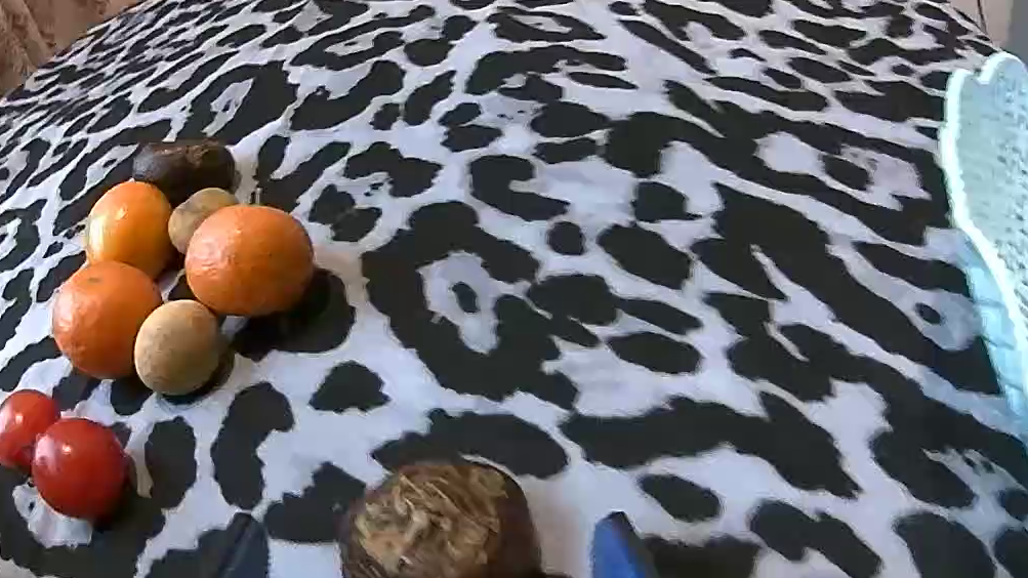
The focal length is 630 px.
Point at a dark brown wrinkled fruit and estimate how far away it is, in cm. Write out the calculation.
Location: (440, 547)
Edges: (342, 567), (536, 537)
Apparent size = √((536 - 342)² + (567 - 537)²) = 196 px
Actual size ≈ 3.9 cm
Distance from the camera = focal length · actual size / apparent size = 630 · 3.9 / 196 = 12.5 cm
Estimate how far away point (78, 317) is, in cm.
17.8
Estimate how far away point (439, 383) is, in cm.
16.4
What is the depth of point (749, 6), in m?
0.247
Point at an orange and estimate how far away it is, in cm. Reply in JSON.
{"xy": [98, 312], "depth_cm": 17.7}
